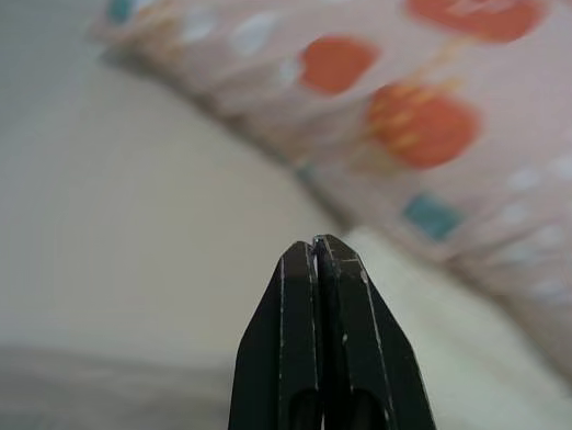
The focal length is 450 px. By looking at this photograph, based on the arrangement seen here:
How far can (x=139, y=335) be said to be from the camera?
40.2 cm

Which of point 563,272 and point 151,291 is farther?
point 151,291

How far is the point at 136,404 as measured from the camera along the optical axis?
426mm

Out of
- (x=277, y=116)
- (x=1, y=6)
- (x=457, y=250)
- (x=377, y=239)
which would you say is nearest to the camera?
(x=457, y=250)

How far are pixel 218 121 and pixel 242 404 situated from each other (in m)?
0.464

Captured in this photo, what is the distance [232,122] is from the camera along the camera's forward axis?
1.632ft

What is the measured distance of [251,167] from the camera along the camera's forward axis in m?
0.463

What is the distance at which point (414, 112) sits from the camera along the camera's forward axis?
0.295 meters

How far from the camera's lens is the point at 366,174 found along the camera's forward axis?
33.1 cm

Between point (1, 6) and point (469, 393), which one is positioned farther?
point (1, 6)

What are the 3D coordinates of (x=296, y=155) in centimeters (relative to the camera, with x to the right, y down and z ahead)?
(0.9, -5.4, 40.4)

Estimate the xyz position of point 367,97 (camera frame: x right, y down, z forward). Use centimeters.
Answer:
(5.7, -8.3, 31.5)

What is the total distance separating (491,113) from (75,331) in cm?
39.2

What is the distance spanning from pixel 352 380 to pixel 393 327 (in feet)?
0.045

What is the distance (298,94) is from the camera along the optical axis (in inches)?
14.02

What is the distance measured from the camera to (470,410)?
278 millimetres

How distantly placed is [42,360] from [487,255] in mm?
399

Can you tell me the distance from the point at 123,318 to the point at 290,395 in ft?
1.265

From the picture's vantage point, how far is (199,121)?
1.675ft

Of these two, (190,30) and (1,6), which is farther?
(1,6)

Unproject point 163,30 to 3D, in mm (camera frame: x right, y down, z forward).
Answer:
(-125, -190, 456)

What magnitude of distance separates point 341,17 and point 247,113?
0.395 feet

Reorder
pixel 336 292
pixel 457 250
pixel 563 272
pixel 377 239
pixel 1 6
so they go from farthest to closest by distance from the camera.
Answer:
pixel 1 6 > pixel 377 239 > pixel 457 250 > pixel 563 272 > pixel 336 292
